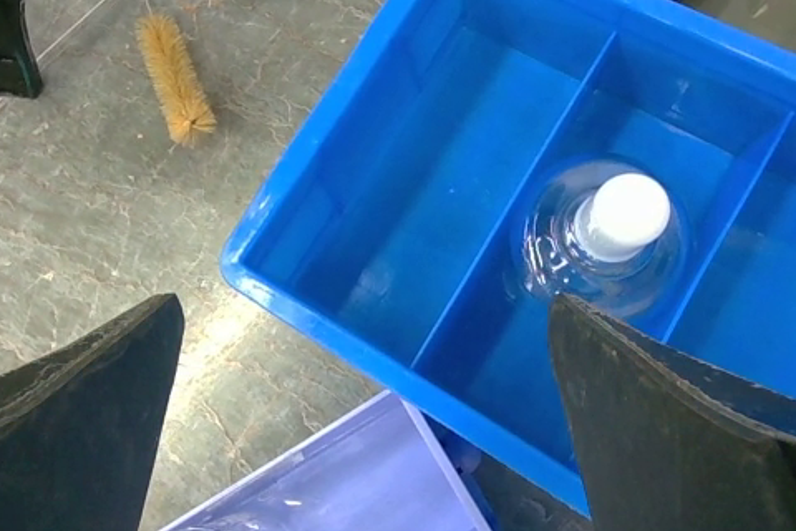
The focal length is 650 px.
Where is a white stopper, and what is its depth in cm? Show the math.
Location: (624, 218)
Edge pixels: (596, 191), (648, 242)
Size in pixels = √((648 − 596)² + (242 − 191)²) = 73 px
True size ≈ 2.6 cm
Distance from the camera = focal length × true size / size in pixels = 650 × 2.6 / 73 = 23.2 cm
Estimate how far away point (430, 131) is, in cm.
35.5
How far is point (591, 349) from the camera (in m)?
0.122
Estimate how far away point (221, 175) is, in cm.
37.4
